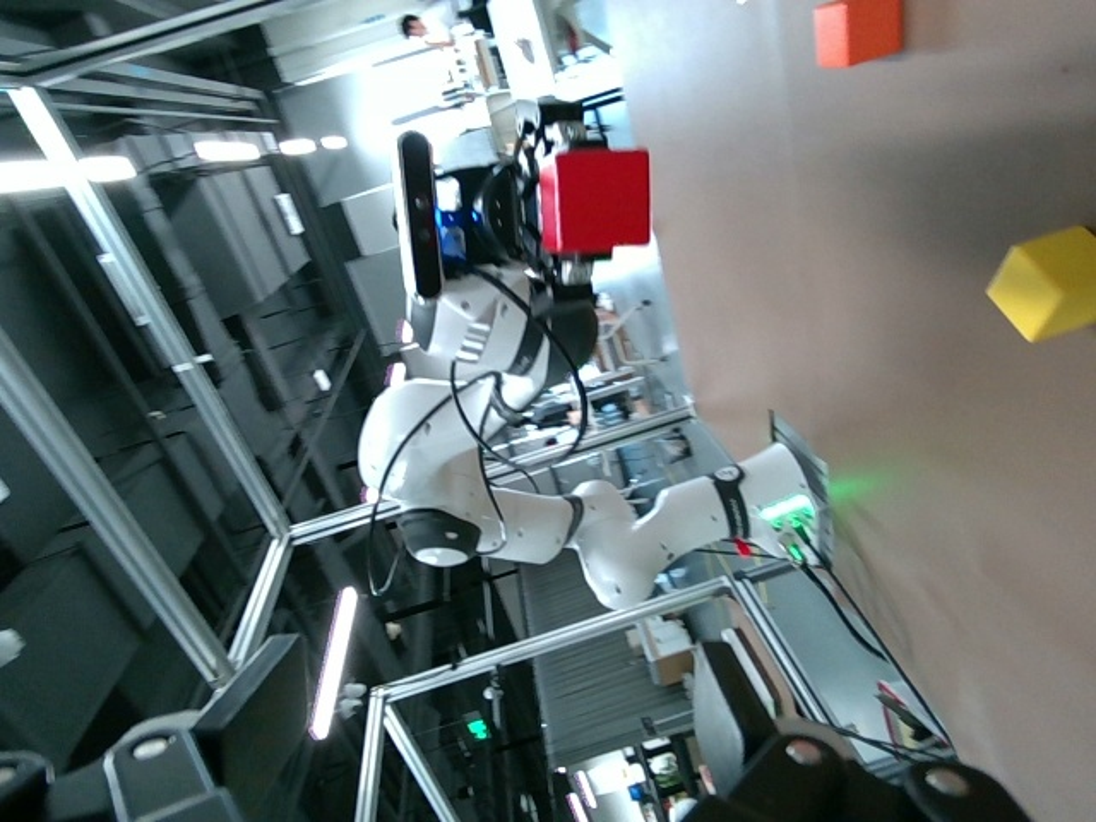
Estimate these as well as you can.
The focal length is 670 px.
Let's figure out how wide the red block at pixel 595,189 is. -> 2.3 in
